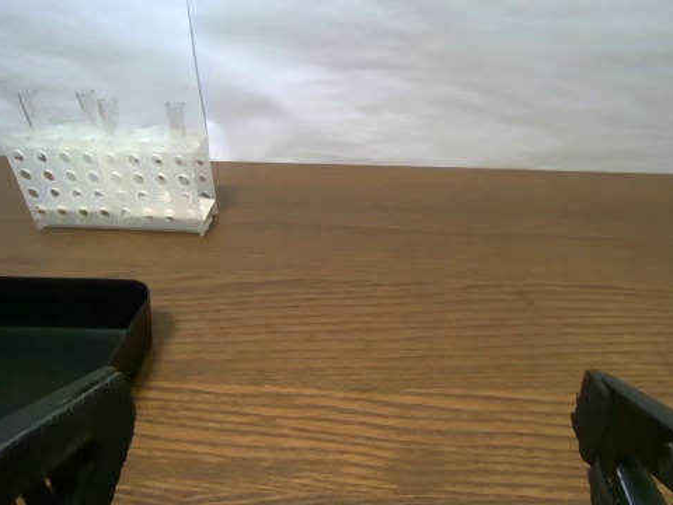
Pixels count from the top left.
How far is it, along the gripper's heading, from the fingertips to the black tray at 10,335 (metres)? 0.193
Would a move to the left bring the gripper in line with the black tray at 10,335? Yes
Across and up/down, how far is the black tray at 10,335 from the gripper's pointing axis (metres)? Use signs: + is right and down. -0.259, 0.139
